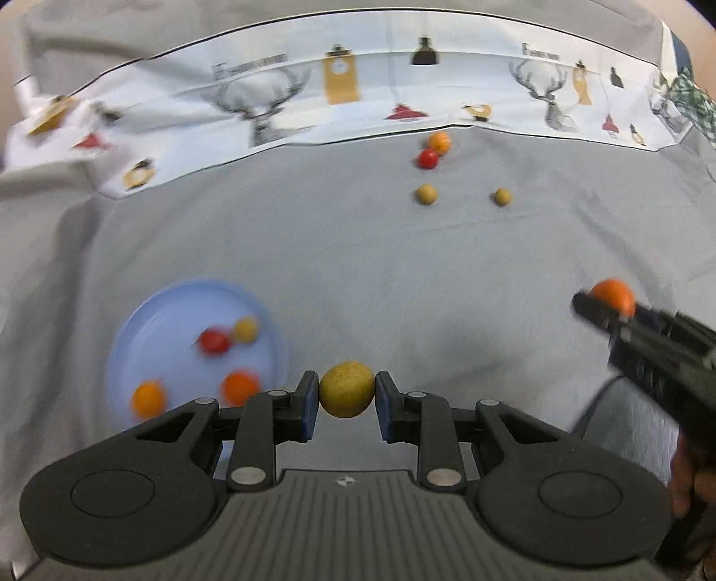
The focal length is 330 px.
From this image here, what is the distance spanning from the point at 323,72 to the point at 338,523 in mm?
616

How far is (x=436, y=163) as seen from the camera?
1.452ft

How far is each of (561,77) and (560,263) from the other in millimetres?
527

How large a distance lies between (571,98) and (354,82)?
51.9cm

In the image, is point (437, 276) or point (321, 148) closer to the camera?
point (437, 276)

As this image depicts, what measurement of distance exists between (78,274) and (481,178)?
0.58m

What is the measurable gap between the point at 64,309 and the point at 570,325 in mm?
596

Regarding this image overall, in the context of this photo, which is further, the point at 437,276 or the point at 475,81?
the point at 475,81

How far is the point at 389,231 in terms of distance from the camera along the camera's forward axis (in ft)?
1.29

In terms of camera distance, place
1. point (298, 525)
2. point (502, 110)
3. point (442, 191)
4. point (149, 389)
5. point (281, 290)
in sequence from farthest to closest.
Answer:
point (502, 110), point (442, 191), point (281, 290), point (149, 389), point (298, 525)

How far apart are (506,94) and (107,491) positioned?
0.77m

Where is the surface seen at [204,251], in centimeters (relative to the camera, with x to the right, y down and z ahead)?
(-17.7, -5.7, 37.9)

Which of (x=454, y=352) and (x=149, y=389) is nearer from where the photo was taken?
(x=149, y=389)

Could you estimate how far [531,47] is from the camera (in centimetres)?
46.6

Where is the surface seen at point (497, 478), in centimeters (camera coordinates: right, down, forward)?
(3.0, 3.7, 5.6)

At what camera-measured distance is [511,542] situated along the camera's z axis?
39mm

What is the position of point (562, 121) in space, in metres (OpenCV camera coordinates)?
(0.472, -0.391, 0.544)

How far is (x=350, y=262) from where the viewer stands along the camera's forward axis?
1.218 feet

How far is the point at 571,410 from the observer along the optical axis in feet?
0.91

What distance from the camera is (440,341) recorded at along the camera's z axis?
12.65 inches

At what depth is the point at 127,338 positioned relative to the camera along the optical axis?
297 millimetres

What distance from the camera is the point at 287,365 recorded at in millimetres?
311

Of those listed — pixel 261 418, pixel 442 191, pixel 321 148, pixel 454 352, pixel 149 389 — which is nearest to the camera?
pixel 261 418
